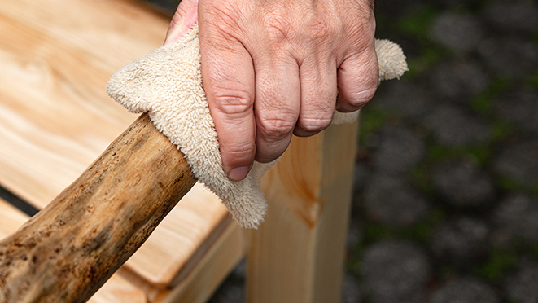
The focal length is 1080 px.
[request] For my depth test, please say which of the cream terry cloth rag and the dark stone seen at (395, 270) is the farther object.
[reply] dark stone
